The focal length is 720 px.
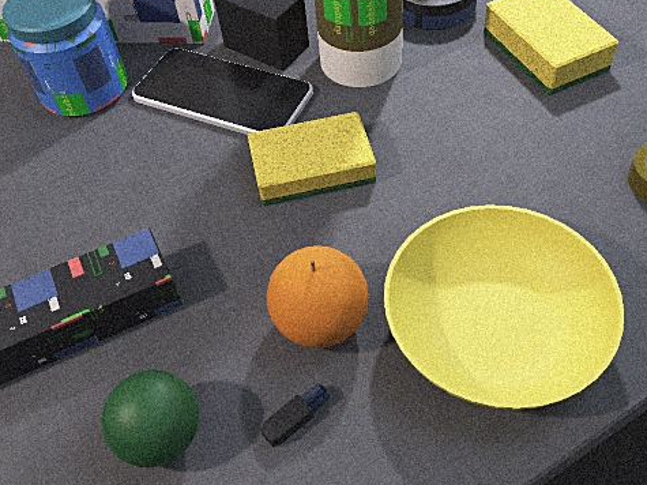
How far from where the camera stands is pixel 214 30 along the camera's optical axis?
70.7cm

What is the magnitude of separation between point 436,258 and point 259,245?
5.29 inches

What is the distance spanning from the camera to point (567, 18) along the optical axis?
628mm

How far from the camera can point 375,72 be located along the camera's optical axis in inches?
24.89

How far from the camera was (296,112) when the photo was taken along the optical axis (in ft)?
2.033

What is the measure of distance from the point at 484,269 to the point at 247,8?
0.311m

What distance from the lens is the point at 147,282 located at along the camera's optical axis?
1.604 ft

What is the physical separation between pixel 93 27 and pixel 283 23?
16.0 centimetres

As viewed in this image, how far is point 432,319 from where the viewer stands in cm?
49.2

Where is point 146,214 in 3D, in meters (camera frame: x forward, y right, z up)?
(0.573, -0.139, 0.022)

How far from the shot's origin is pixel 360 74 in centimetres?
63.1

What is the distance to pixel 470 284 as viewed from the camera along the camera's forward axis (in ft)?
1.665

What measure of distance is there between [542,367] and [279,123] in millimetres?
295

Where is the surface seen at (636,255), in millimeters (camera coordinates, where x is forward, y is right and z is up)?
(516, 228, -9)
